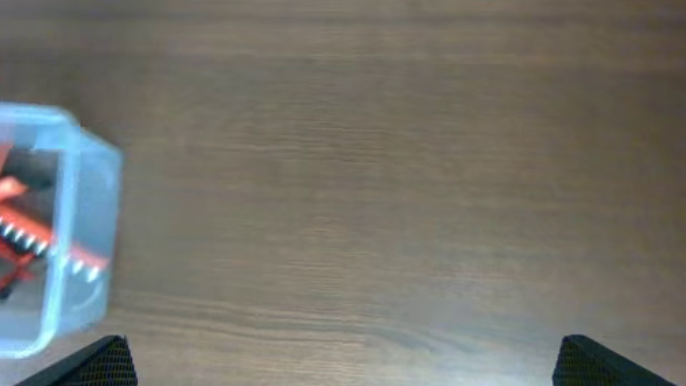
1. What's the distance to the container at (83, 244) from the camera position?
362 millimetres
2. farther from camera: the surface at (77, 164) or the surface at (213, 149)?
the surface at (213, 149)
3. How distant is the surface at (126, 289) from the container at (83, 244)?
73 millimetres
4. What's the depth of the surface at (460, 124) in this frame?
432 millimetres
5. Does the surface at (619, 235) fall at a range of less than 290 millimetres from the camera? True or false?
false
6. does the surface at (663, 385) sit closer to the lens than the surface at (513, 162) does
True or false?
true
